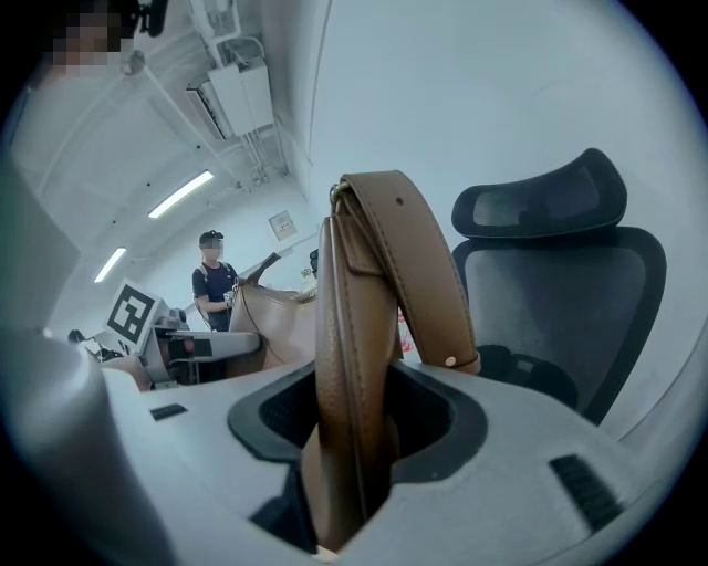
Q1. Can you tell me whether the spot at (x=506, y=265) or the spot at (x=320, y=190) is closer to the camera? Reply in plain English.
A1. The spot at (x=506, y=265) is closest.

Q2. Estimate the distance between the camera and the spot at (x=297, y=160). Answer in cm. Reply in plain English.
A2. The spot at (x=297, y=160) sits about 229 cm away.

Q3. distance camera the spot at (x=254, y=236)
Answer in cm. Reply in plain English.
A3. 330 cm from the camera.

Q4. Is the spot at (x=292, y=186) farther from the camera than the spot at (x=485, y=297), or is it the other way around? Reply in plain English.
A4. The spot at (x=292, y=186), I'd say.

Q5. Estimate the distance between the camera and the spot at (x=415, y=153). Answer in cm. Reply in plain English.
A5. 53 cm or so.

